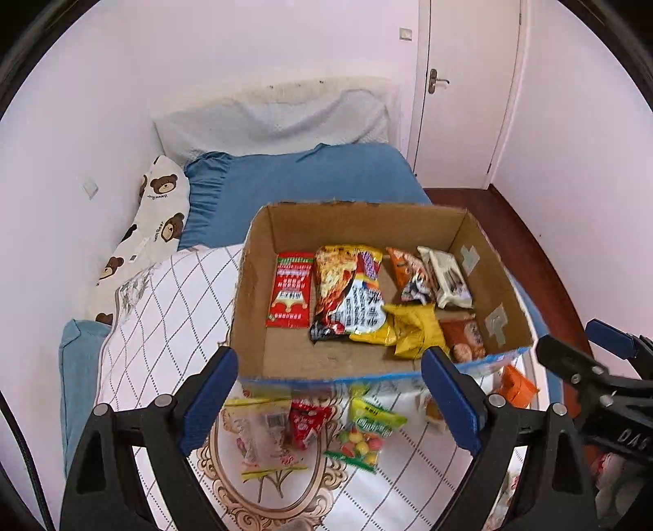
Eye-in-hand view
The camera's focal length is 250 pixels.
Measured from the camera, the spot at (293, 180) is 118.5 centimeters away.
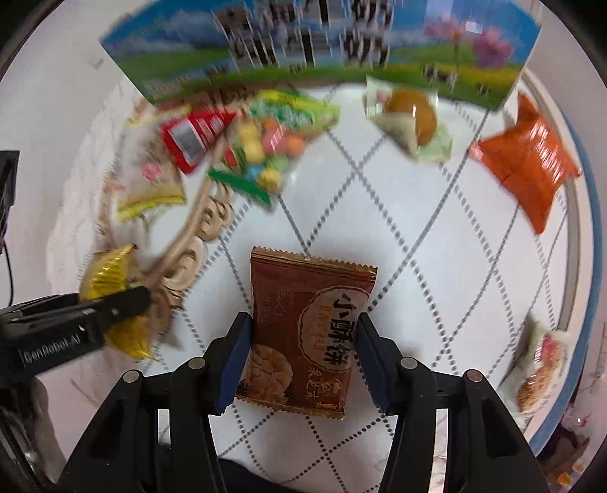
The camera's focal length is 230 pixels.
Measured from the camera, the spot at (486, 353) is 10.6 centimeters away.
